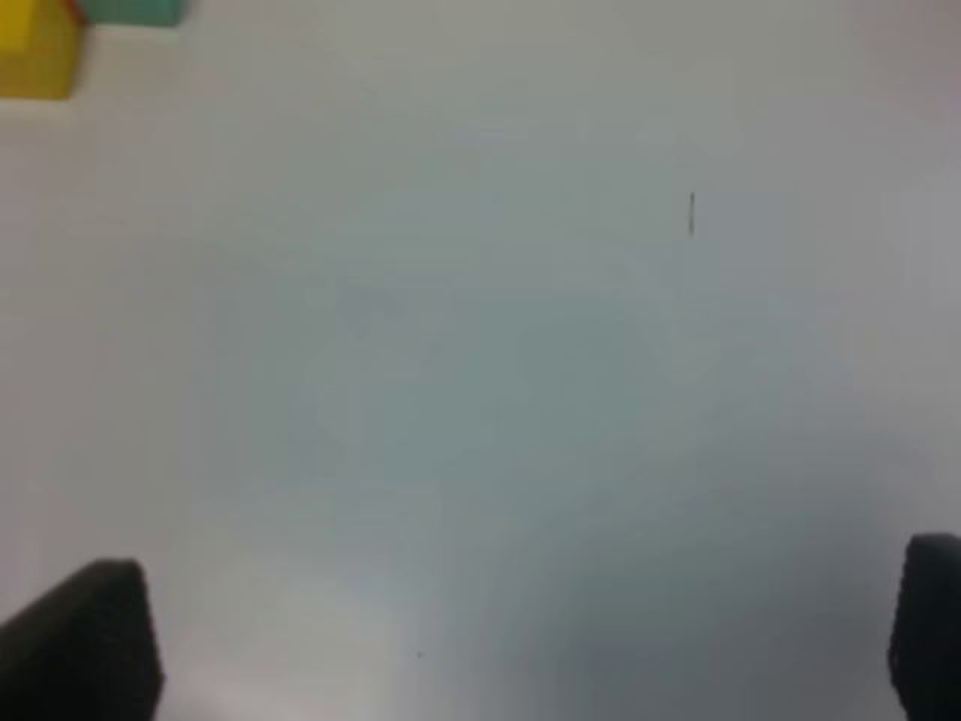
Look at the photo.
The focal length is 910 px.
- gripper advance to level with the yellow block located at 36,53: 30.9 cm
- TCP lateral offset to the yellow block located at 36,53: left: 17.8 cm
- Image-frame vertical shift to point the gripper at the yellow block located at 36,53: up
